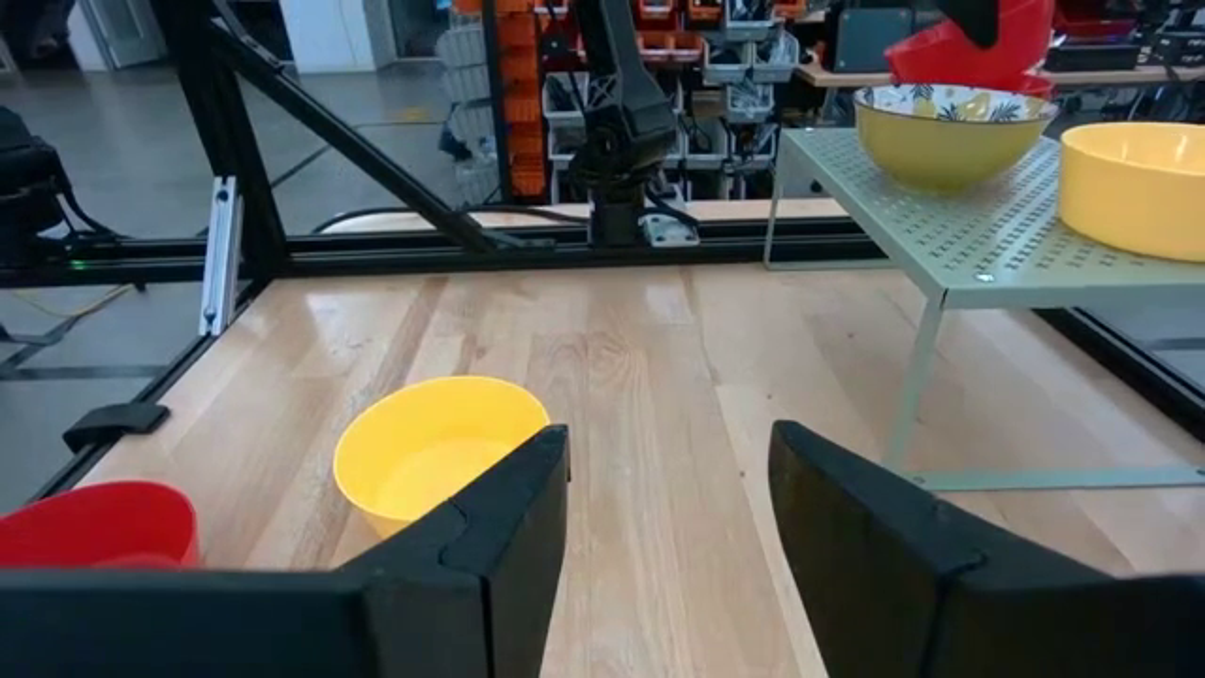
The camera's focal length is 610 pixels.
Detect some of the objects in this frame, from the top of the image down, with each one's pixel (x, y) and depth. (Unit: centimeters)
- gray storage bin: [735, 29]; 192.0 cm
- gray storage bin: [784, 59]; 198.2 cm
- orange storage bin: [518, 64]; 232.3 cm
- gray storage bin: [712, 74]; 198.6 cm
- orange storage bin: [522, 100]; 239.5 cm
- gray storage bin: [746, 102]; 204.5 cm
- yellow bowl: [929, 138]; 34.8 cm
- orange storage bin: [524, 140]; 248.3 cm
- orange storage bin: [528, 170]; 254.9 cm
- yellow bowl: [1134, 187]; 29.6 cm
- yellow bowl: [420, 445]; 39.1 cm
- red bowl: [134, 524]; 32.2 cm

